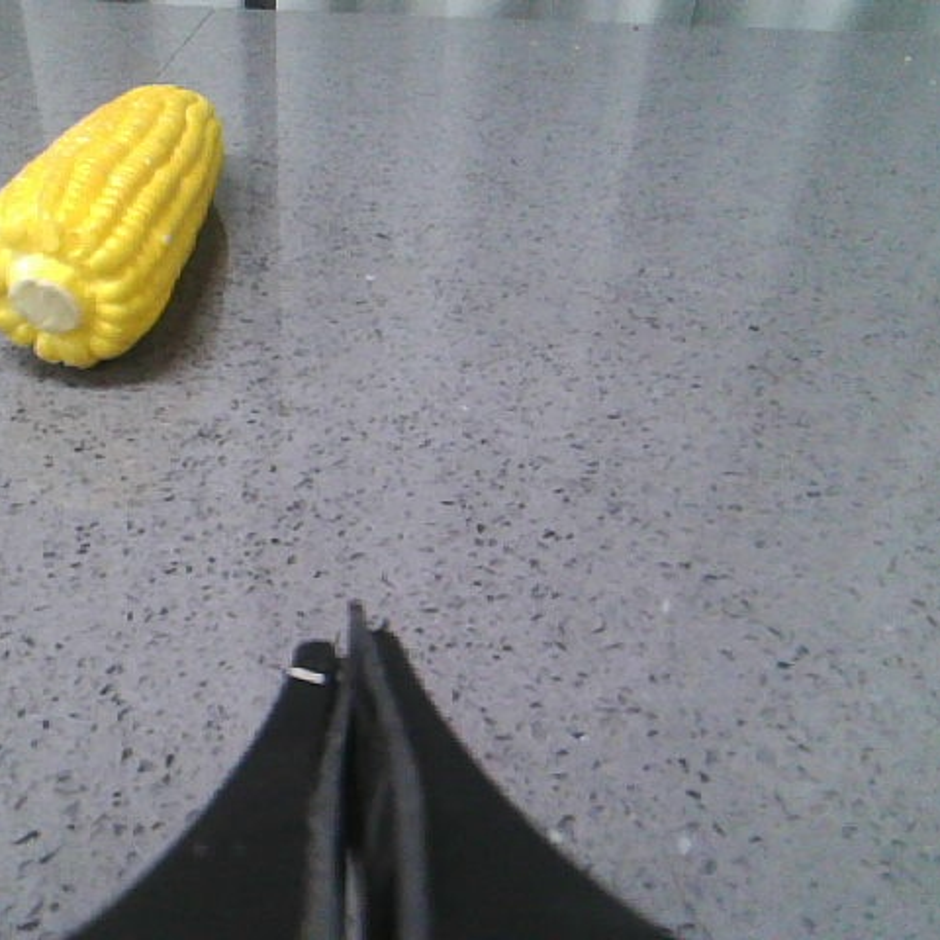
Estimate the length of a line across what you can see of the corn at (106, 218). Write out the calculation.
Real size ≈ 5.3 cm
Endpoints: (41, 153), (174, 286)
Size in pixels = √((174 − 41)² + (286 − 153)²) = 188 px
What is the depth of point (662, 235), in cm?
34.6
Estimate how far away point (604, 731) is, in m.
0.169
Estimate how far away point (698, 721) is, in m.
0.172
